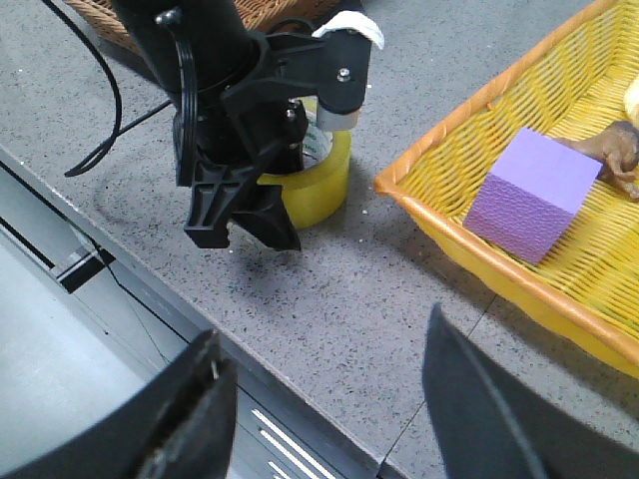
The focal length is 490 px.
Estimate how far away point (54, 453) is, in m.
0.07
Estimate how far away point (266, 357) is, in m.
0.33
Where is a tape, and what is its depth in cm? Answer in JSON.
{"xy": [314, 192], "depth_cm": 36.6}
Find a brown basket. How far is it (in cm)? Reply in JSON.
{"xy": [105, 22], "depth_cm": 46.4}
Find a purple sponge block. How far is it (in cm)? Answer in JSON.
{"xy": [533, 192], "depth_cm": 31.7}
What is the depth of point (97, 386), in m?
1.18
